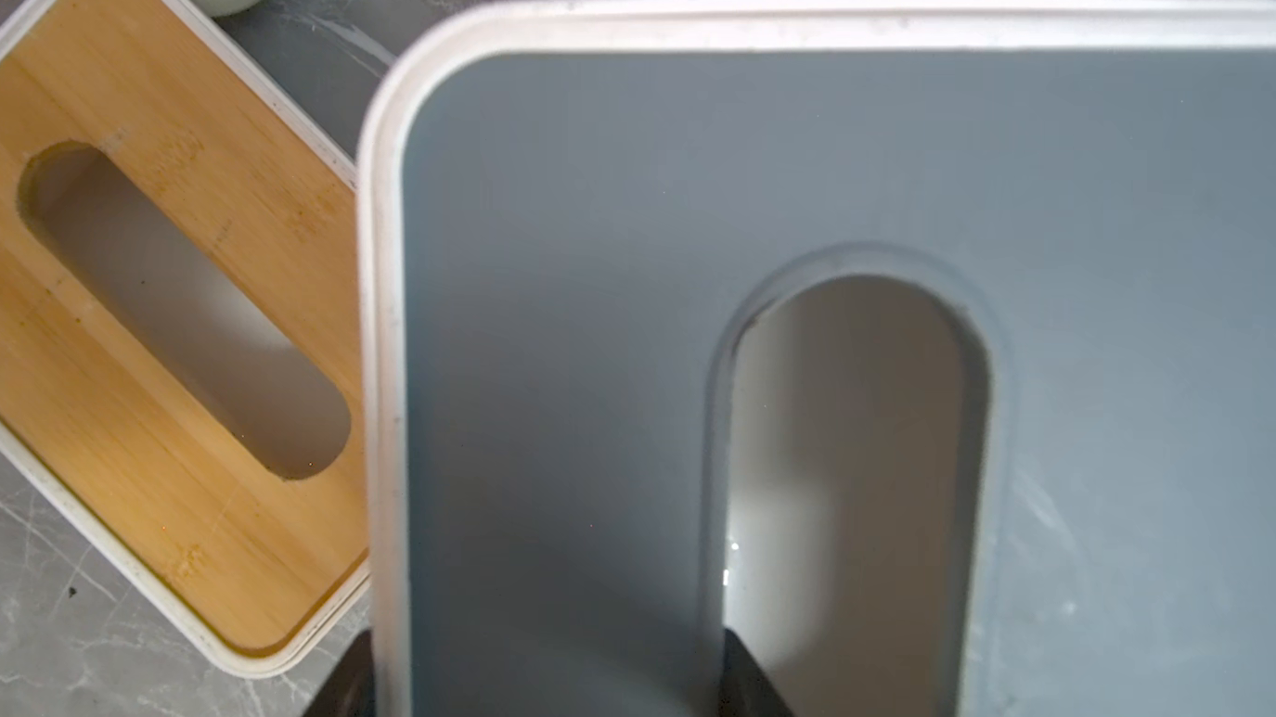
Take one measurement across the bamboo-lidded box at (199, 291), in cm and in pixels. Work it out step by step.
Real span ≈ 12.6 cm
Edge pixels: (21, 470), (340, 152)
Apparent span = √((340 - 21)² + (470 - 152)²) = 450 px
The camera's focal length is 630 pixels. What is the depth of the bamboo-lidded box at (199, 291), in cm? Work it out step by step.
Distance = focal length · real span / apparent span = 630 · 12.6 / 450 = 17.6 cm
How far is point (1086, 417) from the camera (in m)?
0.077
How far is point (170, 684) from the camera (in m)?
0.235
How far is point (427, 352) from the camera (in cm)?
7.7
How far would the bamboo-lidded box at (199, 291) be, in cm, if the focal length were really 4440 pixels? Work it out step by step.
Distance = focal length · real span / apparent span = 4440 · 12.6 / 450 = 124.3 cm
